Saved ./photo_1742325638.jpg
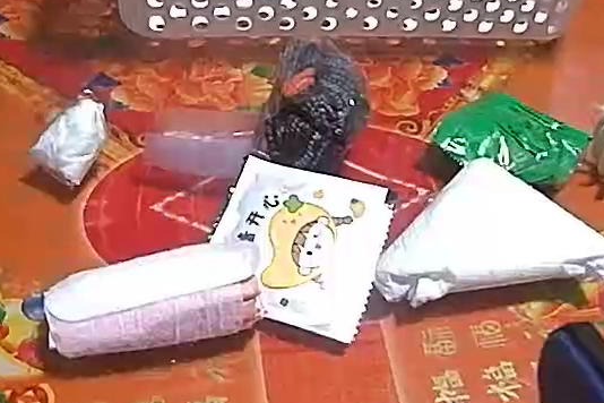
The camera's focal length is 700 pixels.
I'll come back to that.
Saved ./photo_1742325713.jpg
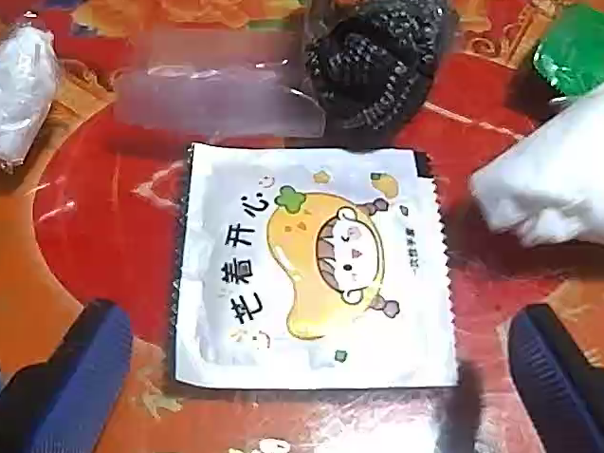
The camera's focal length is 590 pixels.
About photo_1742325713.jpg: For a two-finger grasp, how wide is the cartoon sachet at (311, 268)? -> It's about 6.5 cm across.
